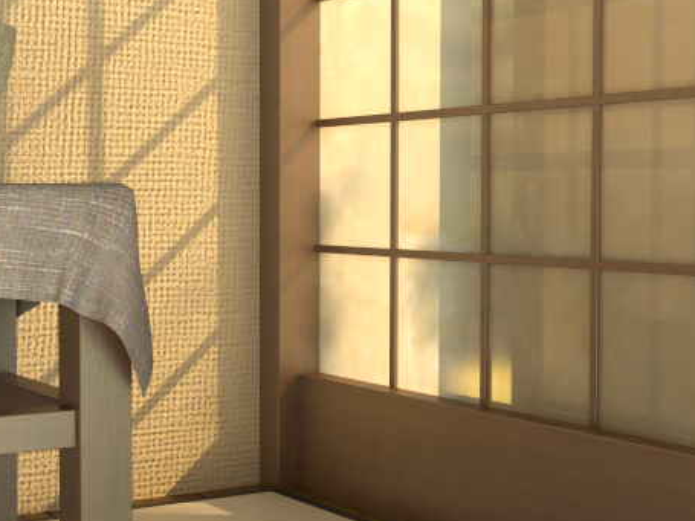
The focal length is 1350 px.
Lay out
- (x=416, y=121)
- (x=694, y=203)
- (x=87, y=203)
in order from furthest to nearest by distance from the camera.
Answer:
1. (x=416, y=121)
2. (x=694, y=203)
3. (x=87, y=203)

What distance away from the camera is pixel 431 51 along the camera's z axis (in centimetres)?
241

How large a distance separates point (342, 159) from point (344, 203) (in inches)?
3.4

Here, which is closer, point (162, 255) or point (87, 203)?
point (87, 203)

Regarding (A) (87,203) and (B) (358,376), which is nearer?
(A) (87,203)

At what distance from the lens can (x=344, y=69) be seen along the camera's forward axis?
2.63 metres

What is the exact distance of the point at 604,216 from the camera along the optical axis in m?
2.08

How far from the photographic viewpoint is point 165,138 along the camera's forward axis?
260 cm

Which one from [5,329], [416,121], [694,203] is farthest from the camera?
[416,121]

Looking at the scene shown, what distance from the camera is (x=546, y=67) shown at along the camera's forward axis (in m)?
2.18

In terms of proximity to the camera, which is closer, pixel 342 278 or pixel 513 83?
pixel 513 83

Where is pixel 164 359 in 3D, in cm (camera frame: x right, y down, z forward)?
(-36, 19, 262)

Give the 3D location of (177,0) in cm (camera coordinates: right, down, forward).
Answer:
(-33, -50, 260)

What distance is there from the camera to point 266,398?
2721 millimetres

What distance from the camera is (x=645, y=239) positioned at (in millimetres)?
2016

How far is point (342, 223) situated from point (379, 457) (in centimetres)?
47

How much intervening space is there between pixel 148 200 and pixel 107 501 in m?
0.87

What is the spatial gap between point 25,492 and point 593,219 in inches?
45.1

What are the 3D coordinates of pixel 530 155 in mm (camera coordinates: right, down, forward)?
(294, -170, 2210)

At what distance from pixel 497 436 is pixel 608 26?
671 mm

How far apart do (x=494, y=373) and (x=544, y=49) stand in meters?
0.54

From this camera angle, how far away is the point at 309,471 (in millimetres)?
2682

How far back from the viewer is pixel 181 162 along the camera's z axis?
103 inches
